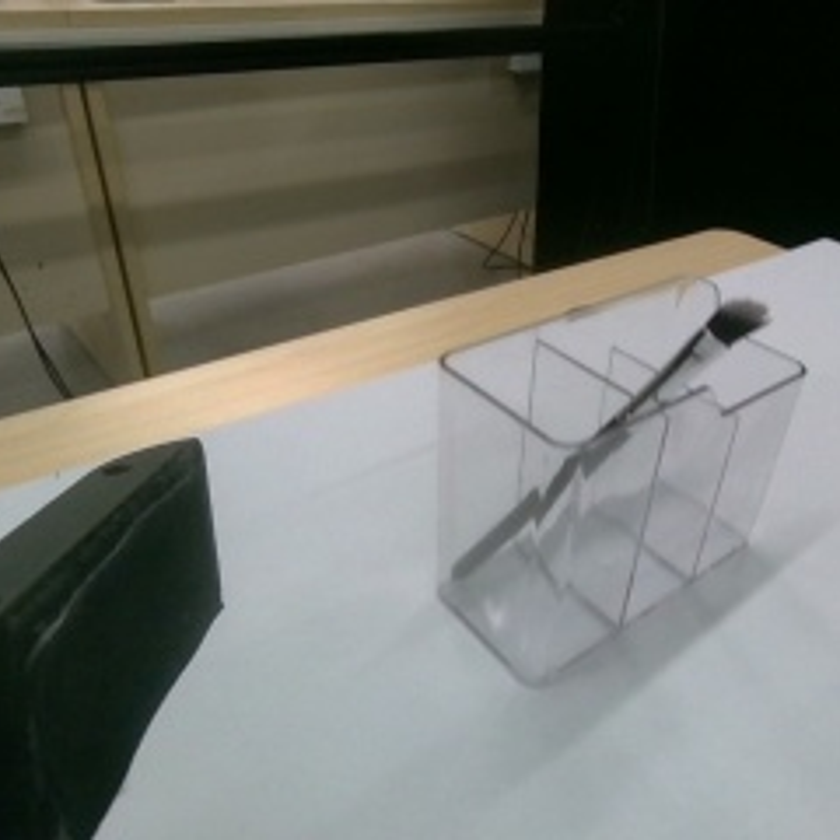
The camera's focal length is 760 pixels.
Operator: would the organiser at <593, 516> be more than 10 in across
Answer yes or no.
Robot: no
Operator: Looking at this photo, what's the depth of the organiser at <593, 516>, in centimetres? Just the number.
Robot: 22.1
